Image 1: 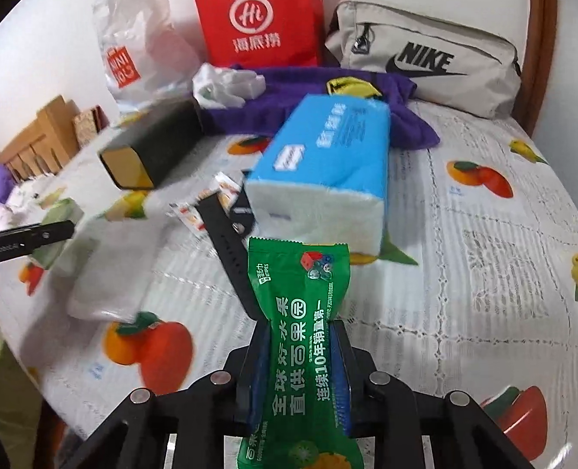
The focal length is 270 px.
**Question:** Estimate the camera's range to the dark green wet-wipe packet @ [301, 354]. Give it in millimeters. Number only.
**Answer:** 104

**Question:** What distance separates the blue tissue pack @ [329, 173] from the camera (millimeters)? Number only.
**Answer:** 156

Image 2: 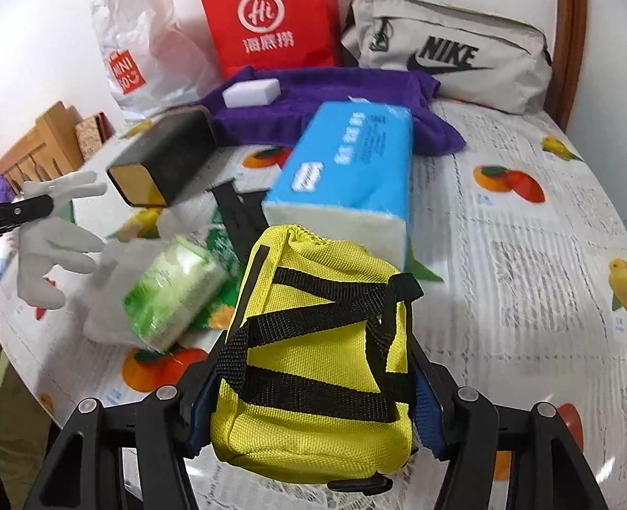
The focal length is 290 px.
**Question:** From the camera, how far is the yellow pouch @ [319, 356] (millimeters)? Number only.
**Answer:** 94

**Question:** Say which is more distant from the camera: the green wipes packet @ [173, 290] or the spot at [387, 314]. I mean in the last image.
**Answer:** green wipes packet @ [173, 290]

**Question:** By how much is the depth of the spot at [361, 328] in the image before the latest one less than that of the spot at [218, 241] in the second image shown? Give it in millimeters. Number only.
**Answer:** 77

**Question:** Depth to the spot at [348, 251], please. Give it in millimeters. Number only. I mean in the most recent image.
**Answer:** 127

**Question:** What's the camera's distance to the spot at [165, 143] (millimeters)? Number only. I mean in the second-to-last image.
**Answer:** 269

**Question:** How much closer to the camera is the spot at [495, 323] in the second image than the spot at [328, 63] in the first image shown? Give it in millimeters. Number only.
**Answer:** 301

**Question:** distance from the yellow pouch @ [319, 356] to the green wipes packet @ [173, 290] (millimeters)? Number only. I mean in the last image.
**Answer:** 117

